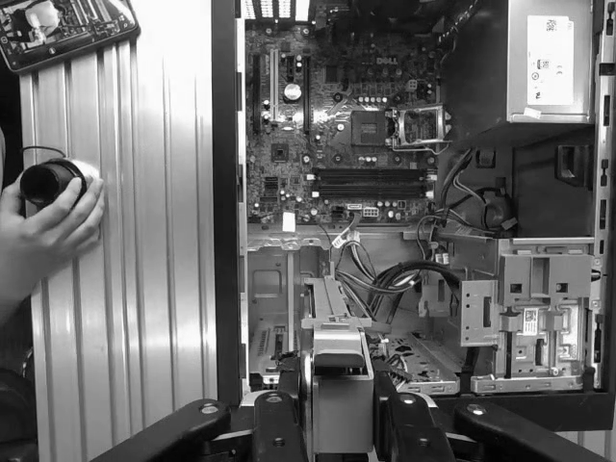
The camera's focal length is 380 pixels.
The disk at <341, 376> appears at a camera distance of 13 cm.
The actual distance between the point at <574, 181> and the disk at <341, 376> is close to 33 cm.
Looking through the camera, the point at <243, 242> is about 32 cm away.
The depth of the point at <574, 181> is 35 cm.
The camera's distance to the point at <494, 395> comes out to 35 cm.
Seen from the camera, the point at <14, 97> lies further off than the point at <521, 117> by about 14 cm.
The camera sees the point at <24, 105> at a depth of 46 cm.
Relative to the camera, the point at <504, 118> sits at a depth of 34 cm.
